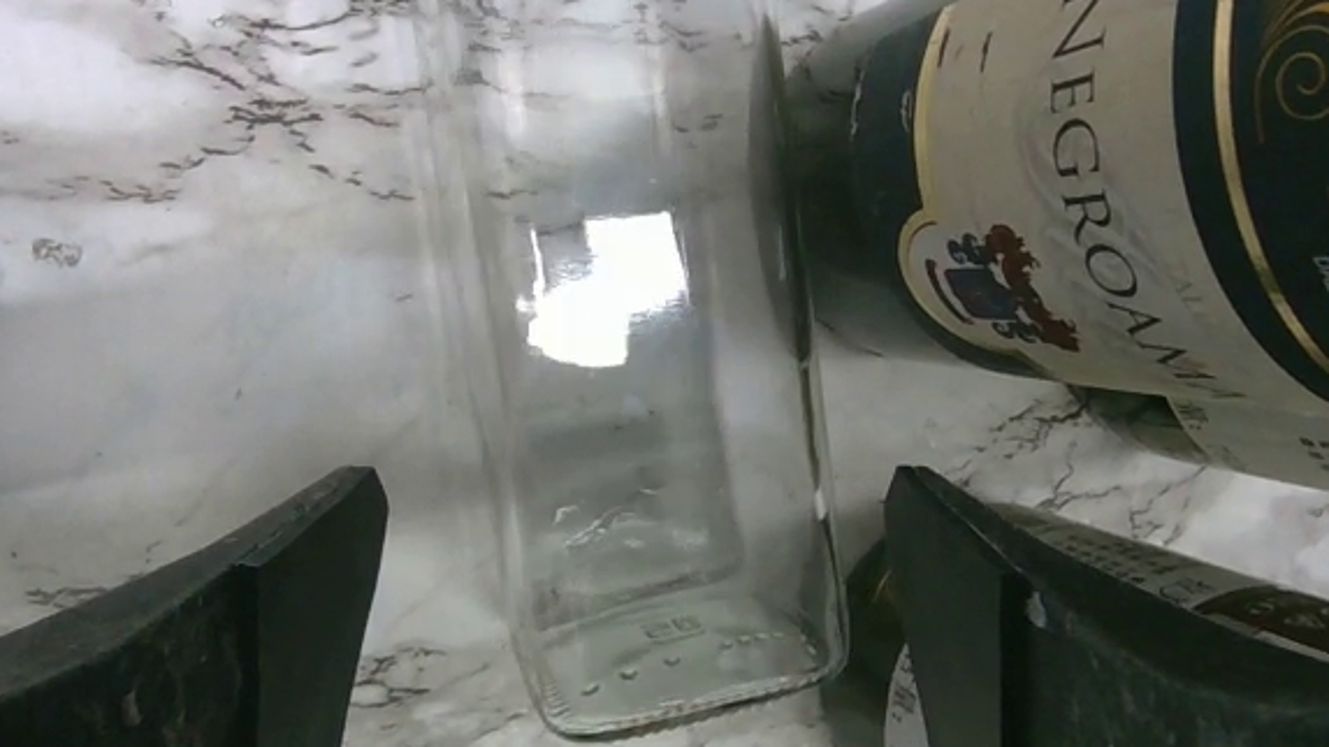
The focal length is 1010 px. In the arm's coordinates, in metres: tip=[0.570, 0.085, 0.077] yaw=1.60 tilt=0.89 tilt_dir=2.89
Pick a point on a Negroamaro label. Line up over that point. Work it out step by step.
Negroamaro label: pixel (1193, 193)
Going straight down, the gripper lands at: (560, 449)
Gap right in the image: about 0.041 m
Gap up in the image: about 0.036 m
Image right, in the arm's axes = (cos(yaw), sin(yaw)) = (cos(1.60), sin(1.60)) = (-0.029, 1.000)
Image up, in the arm's axes = (-sin(yaw), cos(yaw)) = (-1.000, -0.029)
Move = gap right * image right + gap up * image up = 0.041 * (-0.029, 1.000) + 0.036 * (-1.000, -0.029) = (-0.037, 0.040) m
Target = tip + move = (0.570, 0.085) + (-0.037, 0.040) = (0.533, 0.125) m
Distance to move = sqrt((-0.037)^2 + 0.040^2) = 0.054 m
Lined up before the move (within 0.02 m)? 0.054 >= 0.02, so no
